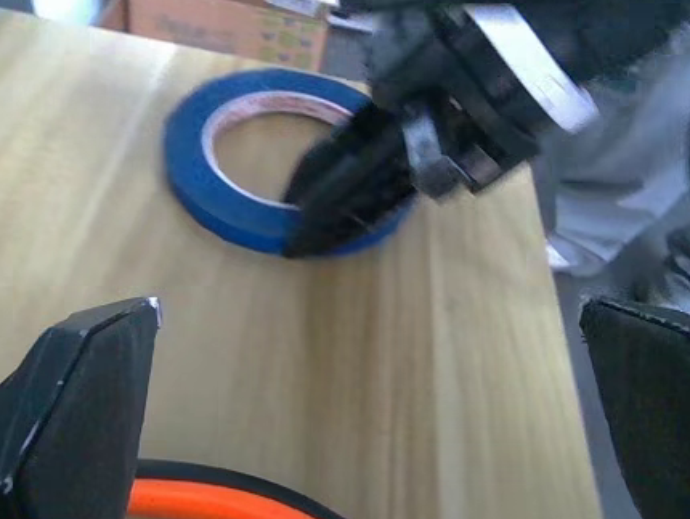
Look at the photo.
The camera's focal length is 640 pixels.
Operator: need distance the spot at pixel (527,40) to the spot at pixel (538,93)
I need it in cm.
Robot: 1.6 cm.
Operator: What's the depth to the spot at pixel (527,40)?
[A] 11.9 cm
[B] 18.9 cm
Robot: B
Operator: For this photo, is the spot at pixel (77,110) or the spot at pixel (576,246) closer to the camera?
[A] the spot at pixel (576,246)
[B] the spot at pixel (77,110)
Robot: B
